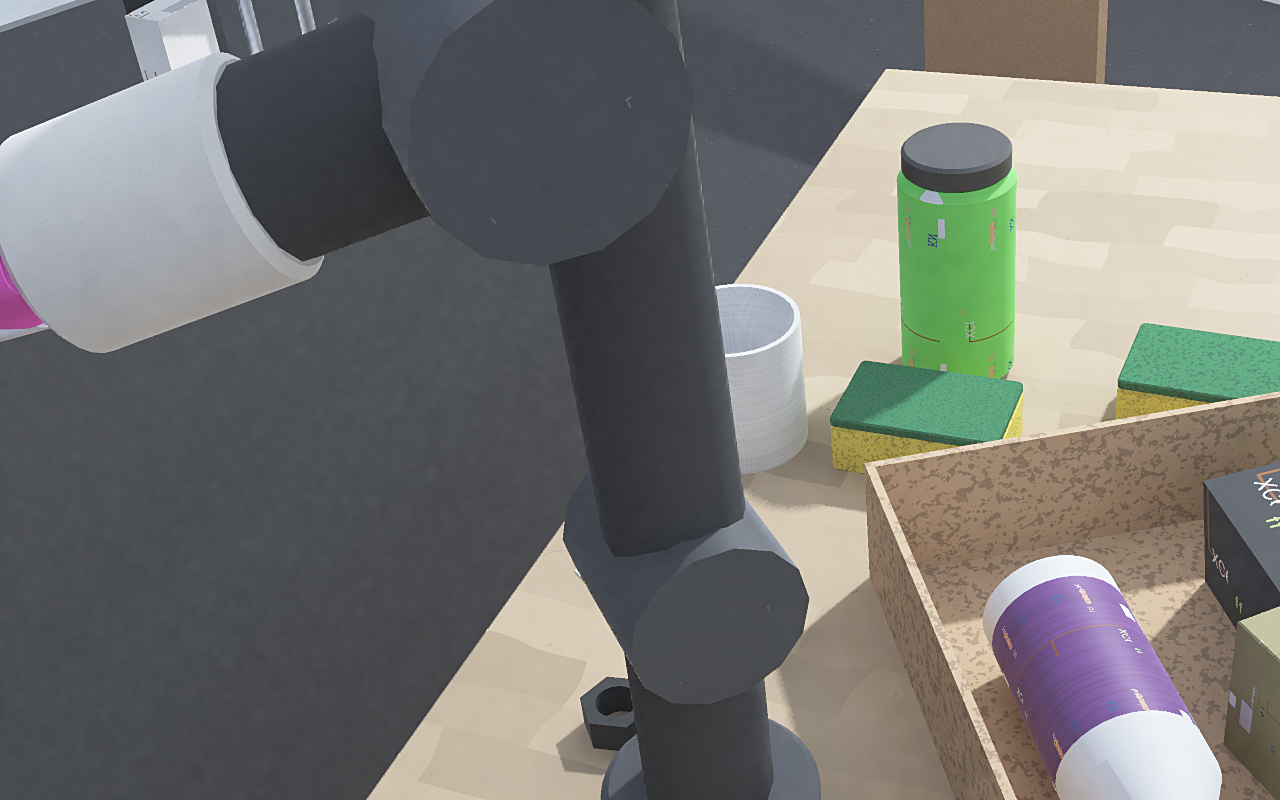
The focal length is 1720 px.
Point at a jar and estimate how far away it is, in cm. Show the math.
Location: (957, 249)
Edge pixels: (957, 122), (957, 372)
Size in the image = 372 - 122 = 250 px
Real size ≈ 14.6 cm
Distance = focal length × real size / size in the image = 1720 × 14.6 / 250 = 100.4 cm
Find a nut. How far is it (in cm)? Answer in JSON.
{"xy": [607, 704], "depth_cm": 84.1}
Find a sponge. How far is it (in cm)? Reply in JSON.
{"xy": [919, 413], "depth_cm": 96.0}
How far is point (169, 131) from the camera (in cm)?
44.2
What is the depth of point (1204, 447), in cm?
88.4
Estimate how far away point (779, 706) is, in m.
0.837
